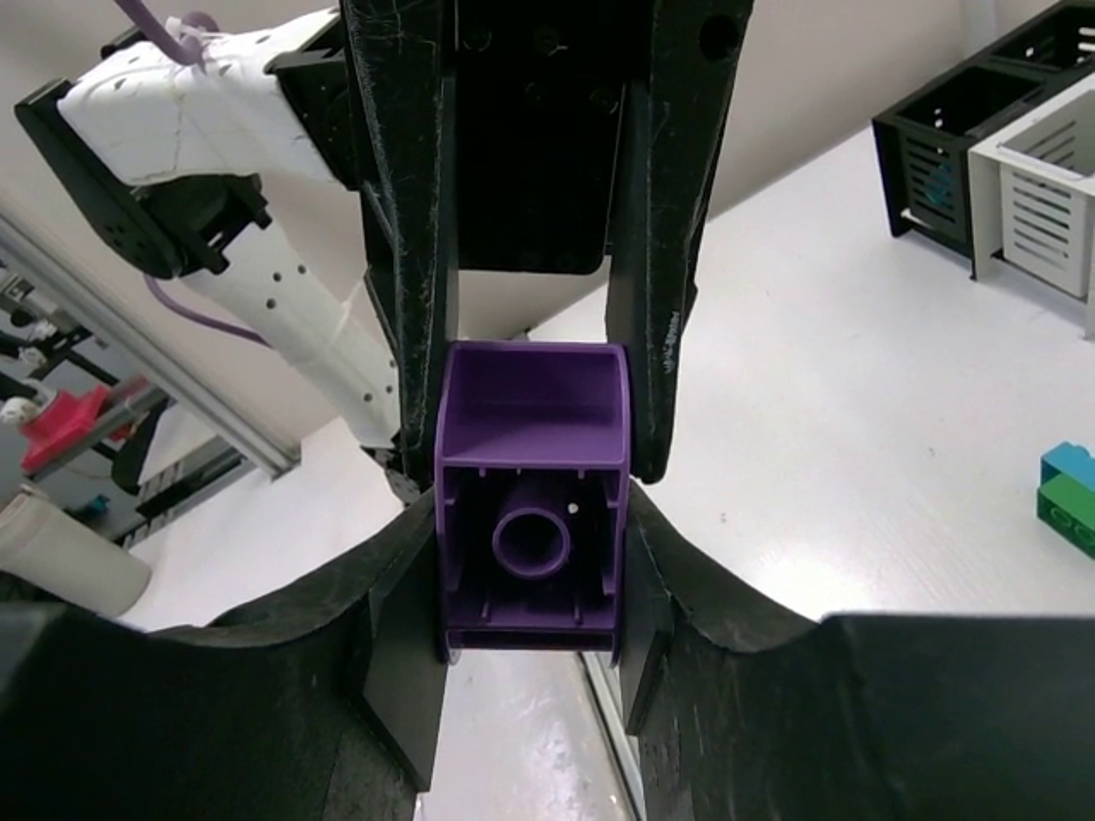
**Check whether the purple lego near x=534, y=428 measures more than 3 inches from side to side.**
no

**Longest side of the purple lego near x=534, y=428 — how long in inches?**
2.3

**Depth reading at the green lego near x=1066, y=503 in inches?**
15.6

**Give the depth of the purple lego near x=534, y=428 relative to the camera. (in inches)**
4.8

